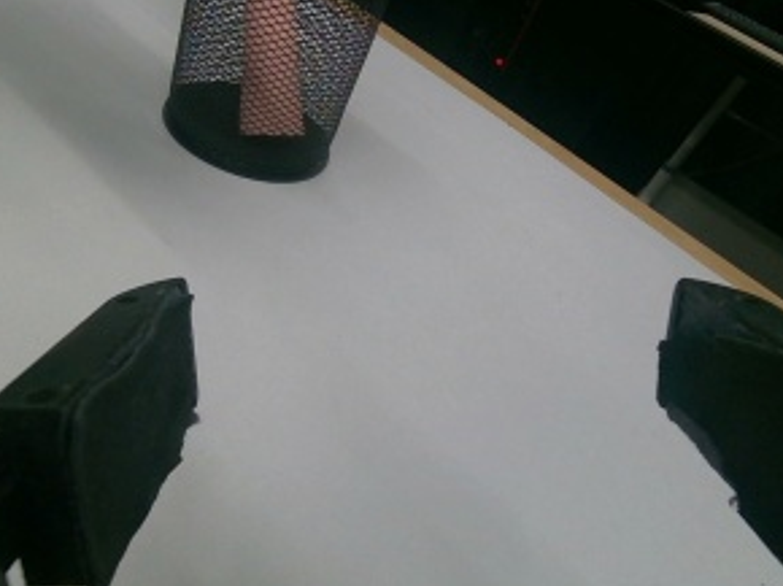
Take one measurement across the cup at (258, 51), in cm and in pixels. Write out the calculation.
Physical span: about 7.6 cm
Edges: (180, 36), (358, 71)
Span in pixels = sqrt((358 - 180)^2 + (71 - 36)^2) = 181 px
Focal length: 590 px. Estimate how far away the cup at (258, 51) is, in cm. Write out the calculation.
Distance from the camera = focal length * physical span / span in pixels = 590 * 7.6 / 181 = 24.8 cm
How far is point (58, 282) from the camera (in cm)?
18.4
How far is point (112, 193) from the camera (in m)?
0.226
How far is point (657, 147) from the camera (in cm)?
159.3
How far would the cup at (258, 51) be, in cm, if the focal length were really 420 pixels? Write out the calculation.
Distance from the camera = focal length * physical span / span in pixels = 420 * 7.6 / 181 = 17.6 cm
